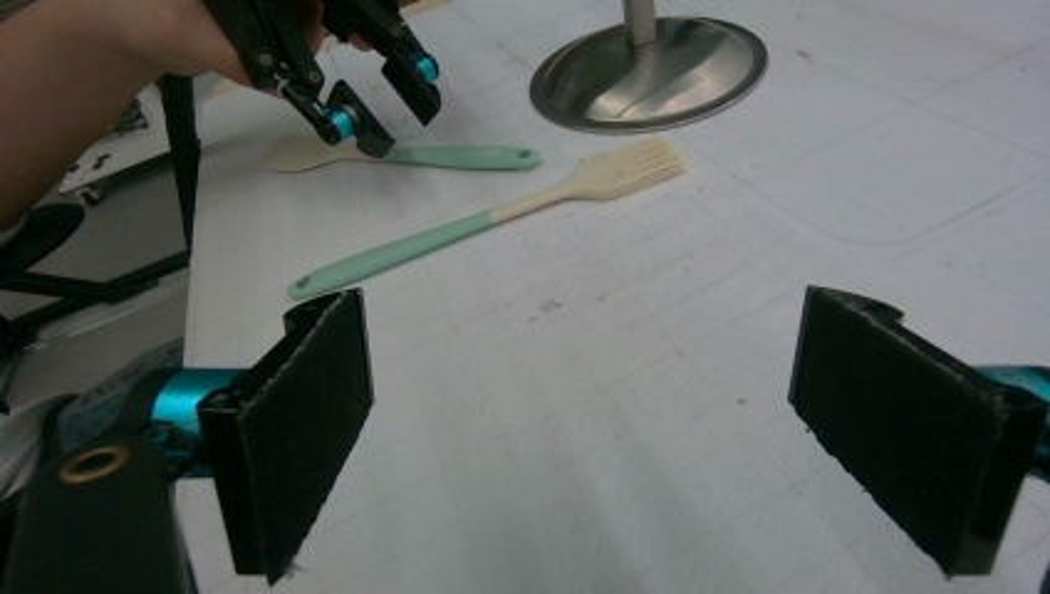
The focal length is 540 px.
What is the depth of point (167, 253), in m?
1.498
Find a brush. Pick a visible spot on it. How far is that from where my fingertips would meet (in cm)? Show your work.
Where the fingertips would meet: pixel (567, 337), depth ≈ 11.2 cm
Brush: pixel (615, 174), depth ≈ 26.6 cm
Ahead = object depth − fingertip depth = 26.6 − 11.2 = 15.4 cm
Right of the fingertips ≈ 3.6 cm
Down from the fingertips ≈ -6.9 cm
Straight-line distance = √(ahead² + right² + down²) = √(15.4² + 3.6² + (-6.9)²) = 17.3 cm
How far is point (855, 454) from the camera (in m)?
0.085
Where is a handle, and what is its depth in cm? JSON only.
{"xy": [394, 253], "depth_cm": 26.5}
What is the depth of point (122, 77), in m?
0.315
